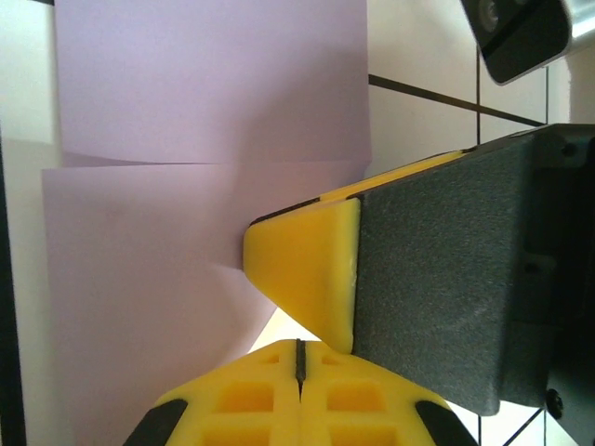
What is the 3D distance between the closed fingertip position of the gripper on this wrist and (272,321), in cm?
2.3

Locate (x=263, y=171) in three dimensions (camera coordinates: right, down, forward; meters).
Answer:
(-0.010, -0.016, 0.111)

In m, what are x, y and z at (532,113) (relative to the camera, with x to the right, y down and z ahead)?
(0.154, -0.072, 0.237)

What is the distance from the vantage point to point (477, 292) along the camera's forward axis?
74 mm

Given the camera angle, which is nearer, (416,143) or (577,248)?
(577,248)

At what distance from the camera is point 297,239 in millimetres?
86

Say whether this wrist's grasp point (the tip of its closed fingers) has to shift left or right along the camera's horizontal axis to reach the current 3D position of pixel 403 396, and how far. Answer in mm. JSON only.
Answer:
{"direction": "right", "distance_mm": 18}

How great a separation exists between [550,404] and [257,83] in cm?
11.1

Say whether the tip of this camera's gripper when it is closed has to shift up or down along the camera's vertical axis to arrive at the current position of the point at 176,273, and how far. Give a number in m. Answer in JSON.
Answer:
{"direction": "up", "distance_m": 0.022}

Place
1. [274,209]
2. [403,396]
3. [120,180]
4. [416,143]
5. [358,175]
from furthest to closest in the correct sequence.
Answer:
1. [416,143]
2. [358,175]
3. [274,209]
4. [120,180]
5. [403,396]

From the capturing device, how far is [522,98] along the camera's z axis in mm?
226

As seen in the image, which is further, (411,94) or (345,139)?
(411,94)

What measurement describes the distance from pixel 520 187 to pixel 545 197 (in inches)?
0.48

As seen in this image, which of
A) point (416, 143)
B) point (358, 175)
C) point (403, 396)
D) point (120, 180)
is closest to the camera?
point (403, 396)

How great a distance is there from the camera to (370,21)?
0.138 meters

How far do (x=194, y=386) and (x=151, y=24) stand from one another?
0.084m

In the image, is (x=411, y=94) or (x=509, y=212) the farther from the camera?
(x=411, y=94)

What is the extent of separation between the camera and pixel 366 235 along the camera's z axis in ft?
0.249

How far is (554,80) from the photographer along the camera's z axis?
0.853ft

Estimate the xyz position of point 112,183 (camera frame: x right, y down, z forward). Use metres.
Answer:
(-0.043, -0.010, 0.085)

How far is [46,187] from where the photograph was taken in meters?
0.077

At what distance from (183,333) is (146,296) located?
0.014 m

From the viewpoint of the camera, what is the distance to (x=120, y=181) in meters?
0.086

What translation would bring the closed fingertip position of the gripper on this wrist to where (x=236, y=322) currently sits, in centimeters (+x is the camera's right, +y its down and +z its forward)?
(-1.9, -0.6, 1.3)

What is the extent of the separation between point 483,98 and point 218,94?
0.157 m

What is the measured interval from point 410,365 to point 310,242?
3.4 cm

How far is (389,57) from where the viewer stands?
14.5 cm
